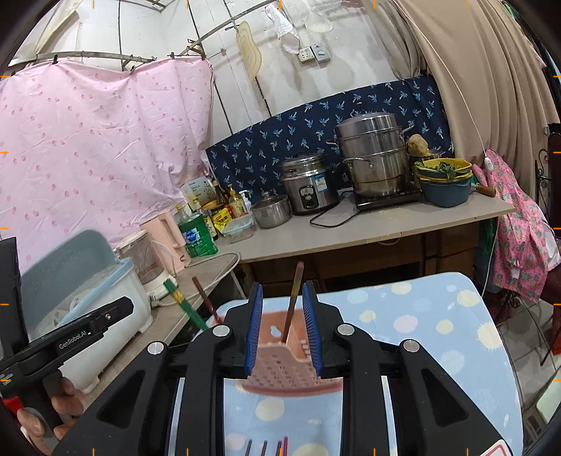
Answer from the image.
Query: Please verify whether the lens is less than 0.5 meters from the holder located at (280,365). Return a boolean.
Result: True
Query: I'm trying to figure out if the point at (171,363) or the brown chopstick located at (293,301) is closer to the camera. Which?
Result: The point at (171,363)
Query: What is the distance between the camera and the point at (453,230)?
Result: 0.622 meters
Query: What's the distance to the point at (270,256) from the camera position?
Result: 0.748 meters
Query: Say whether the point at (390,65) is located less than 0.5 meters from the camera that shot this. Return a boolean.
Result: False
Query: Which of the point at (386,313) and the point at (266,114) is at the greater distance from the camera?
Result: The point at (266,114)
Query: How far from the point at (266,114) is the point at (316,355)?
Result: 1.368 meters
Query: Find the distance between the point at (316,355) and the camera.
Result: 0.073 meters
